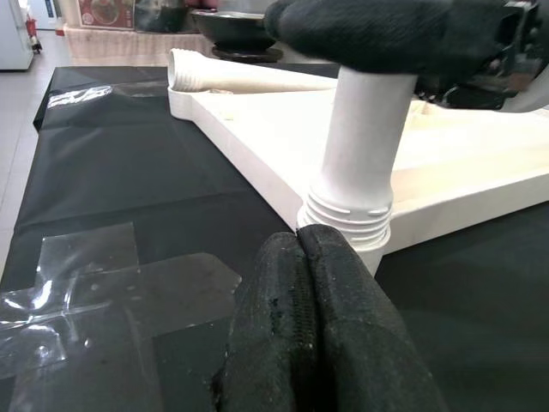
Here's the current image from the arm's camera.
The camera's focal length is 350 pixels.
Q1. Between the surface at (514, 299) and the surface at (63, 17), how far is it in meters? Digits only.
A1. 1.190

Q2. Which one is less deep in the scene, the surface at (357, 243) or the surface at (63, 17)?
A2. surface at (357, 243)

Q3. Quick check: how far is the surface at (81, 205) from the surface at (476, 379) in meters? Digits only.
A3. 0.263

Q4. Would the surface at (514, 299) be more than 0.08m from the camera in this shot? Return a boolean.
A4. True

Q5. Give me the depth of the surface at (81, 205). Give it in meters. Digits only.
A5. 0.251

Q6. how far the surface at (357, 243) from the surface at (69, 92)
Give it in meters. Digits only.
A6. 0.461

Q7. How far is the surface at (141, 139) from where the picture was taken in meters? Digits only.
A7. 0.355

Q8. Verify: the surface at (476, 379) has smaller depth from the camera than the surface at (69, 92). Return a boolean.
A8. True

